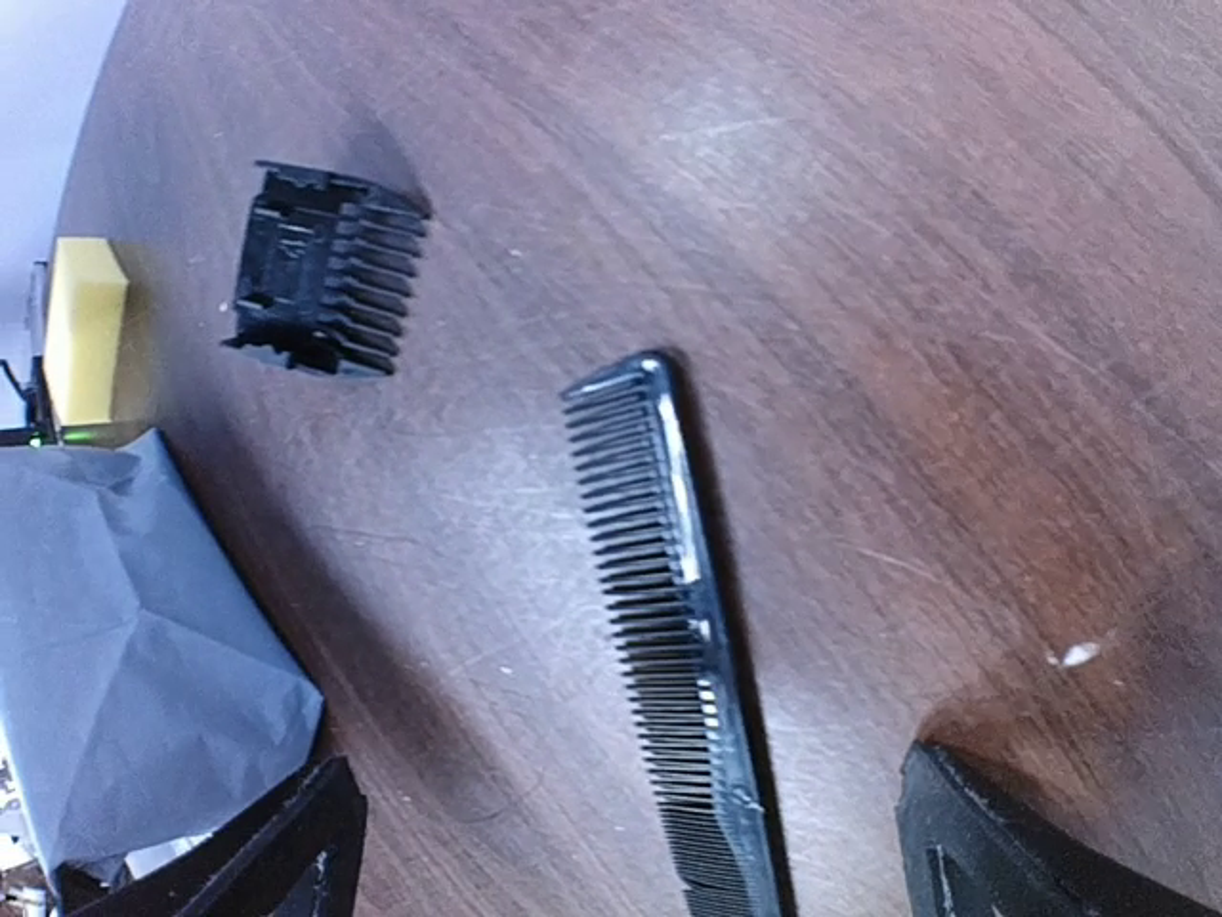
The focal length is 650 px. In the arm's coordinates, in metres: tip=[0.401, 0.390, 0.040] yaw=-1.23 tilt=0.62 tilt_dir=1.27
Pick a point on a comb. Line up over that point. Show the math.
Comb: pixel (625, 430)
Where the gripper would land: (695, 738)
Gap right in the image ~ -0.013 m
Gap up in the image ~ 0.057 m
Image right, in the arm's axes = (cos(yaw), sin(yaw)) = (cos(-1.23), sin(-1.23)) = (0.334, -0.942)
Image up, in the arm's axes = (-sin(yaw), cos(yaw)) = (0.942, 0.334)
Move = gap right * image right + gap up * image up = -0.013 * (0.334, -0.942) + 0.057 * (0.942, 0.334) = (0.049, 0.031) m
Target = tip + move = (0.401, 0.390) + (0.049, 0.031) = (0.450, 0.421) m
Distance to move = sqrt(0.049**2 + 0.031**2) = 0.058 m
Lined up already (within 0.02 m)? 0.058 >= 0.02, so no
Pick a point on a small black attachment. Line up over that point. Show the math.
Small black attachment: pixel (333, 239)
Where the gripper would land: (695, 738)
Gap right in the image ~ -0.089 m
Gap up in the image ~ 0.106 m
Image right, in the arm's axes = (cos(yaw), sin(yaw)) = (cos(-1.23), sin(-1.23)) = (0.334, -0.942)
Image up, in the arm's axes = (-sin(yaw), cos(yaw)) = (0.942, 0.334)
Move = gap right * image right + gap up * image up = -0.089 * (0.334, -0.942) + 0.106 * (0.942, 0.334) = (0.070, 0.119) m
Target = tip + move = (0.401, 0.390) + (0.070, 0.119) = (0.471, 0.509) m
Distance to move = sqrt(0.070**2 + 0.119**2) = 0.138 m
Lined up already (within 0.02 m)? 0.138 >= 0.02, so no
